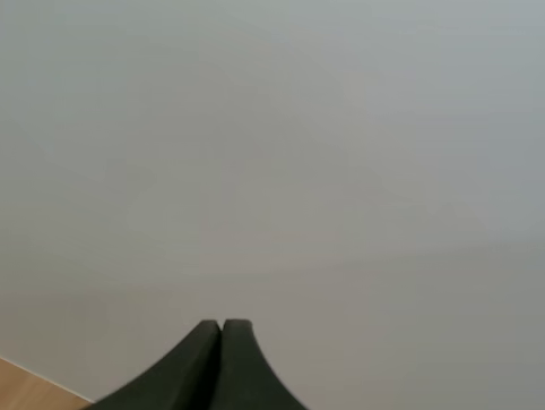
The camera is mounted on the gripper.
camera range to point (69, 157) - 381mm.
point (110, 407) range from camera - 65mm.
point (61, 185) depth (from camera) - 396mm.
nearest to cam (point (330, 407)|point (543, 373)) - Point (543, 373).
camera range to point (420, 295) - 363mm.
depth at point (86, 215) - 405mm.
